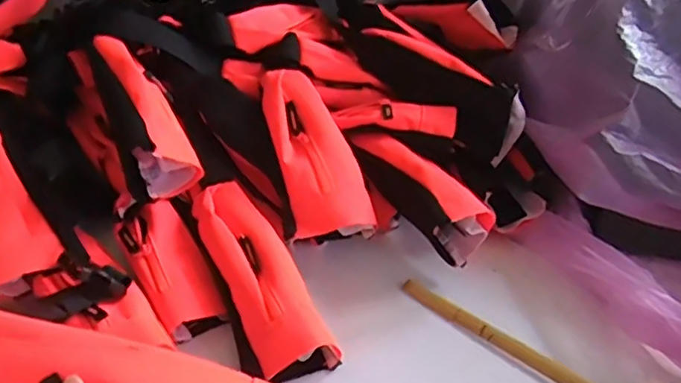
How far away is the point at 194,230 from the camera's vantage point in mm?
627

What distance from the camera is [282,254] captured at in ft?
1.885

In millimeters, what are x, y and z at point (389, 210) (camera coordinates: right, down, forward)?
(56, 22, 687)

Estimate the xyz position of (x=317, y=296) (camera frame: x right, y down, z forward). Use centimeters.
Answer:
(-2.3, 10.8, 61.5)

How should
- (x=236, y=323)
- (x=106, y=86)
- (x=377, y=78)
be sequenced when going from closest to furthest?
(x=236, y=323)
(x=106, y=86)
(x=377, y=78)

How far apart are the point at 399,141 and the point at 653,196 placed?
28.1 cm

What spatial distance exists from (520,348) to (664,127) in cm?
29.3

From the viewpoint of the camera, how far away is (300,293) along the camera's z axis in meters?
0.552

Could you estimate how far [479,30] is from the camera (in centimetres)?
79.5

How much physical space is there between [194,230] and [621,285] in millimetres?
436

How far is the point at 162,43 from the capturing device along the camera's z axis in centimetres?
68.4

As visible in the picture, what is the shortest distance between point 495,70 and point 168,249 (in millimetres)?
505

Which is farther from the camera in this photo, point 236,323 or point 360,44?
point 360,44

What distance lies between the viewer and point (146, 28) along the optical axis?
67.3 cm

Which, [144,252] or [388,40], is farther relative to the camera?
[388,40]

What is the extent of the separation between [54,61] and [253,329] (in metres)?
0.408

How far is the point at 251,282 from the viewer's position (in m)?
0.551

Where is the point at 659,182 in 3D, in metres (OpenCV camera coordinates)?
(0.341, -0.009, 0.637)

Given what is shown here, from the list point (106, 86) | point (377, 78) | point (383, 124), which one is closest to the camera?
point (106, 86)

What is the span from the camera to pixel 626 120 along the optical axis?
0.658 metres

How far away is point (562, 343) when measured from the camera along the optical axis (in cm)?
61.5

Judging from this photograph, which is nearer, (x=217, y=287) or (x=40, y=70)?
(x=217, y=287)

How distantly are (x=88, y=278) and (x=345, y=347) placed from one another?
243mm
